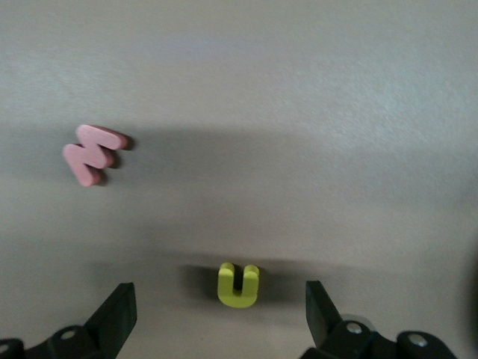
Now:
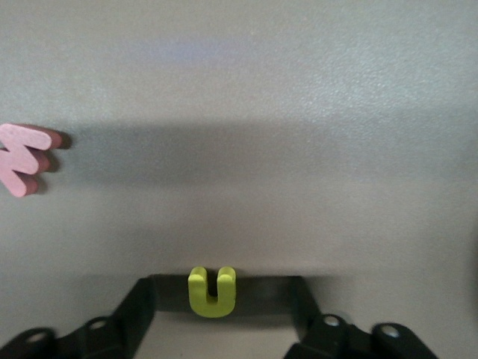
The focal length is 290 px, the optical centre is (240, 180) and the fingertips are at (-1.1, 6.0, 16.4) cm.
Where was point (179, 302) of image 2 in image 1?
[202, 290]
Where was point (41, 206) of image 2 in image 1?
[100, 196]
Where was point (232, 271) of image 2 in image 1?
[257, 269]
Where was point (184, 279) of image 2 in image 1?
[210, 270]
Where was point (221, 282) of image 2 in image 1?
[247, 278]
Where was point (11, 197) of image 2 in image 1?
[77, 186]
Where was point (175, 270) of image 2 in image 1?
[198, 260]
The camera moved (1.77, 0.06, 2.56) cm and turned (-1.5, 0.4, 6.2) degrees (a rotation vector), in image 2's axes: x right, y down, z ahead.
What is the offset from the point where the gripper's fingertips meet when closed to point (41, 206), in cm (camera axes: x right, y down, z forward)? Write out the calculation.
Match in image 1: (100, 196)
Lens distortion: small
Without the rotation = (100, 196) rotated by (1.5, -0.4, -6.2) degrees = (100, 204)
Shift in x = 100 - 41 = 59 px
Pixels from centre = 100 - 240 = -140 px
Depth = (focal length * move right - pixels from centre * move ahead) / shift = (290 * 1.77 - (-140) * 2.56) / 59 = (513.3 - (-358.4)) / 59 = 871.7 / 59 = 14.8 cm
Right of the camera = (x - centre x) * depth / focal length = (41 - 240) * 14.8 / 290 = -10.2 cm
Down from the camera = (y - centre y) * depth / focal length = (206 - 180) * 14.8 / 290 = 1.3 cm
Offset = (right, down, depth) - fingertips = (-10.2, 1.3, 14.8) - (-1.1, 6.0, 16.4) = (-9.1, -4.7, -1.6) cm
Would the fingertips close on that exact spot? no
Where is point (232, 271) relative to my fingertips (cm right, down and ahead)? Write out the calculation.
Match in image 1: (257, 269)
Lens distortion: small
Without the rotation = (257, 269) rotated by (1.5, -0.4, -6.2) degrees = (264, 259)
Shift in x = 264 - 232 = 32 px
Pixels from centre = 264 - 240 = 24 px
Depth = (focal length * move right - pixels from centre * move ahead) / shift = (290 * 1.77 - 24 * 2.56) / 32 = (513.3 - 61.44) / 32 = 451.86 / 32 = 14.1 cm
Right of the camera = (x - centre x) * depth / focal length = (232 - 240) * 14.1 / 290 = -0.4 cm
Down from the camera = (y - centre y) * depth / focal length = (271 - 180) * 14.1 / 290 = 4.4 cm
Offset = (right, down, depth) - fingertips = (-0.4, 4.4, 14.1) - (-1.1, 6.0, 16.4) = (0.7, -1.6, -2.3) cm
Would the fingertips close on that exact spot? no
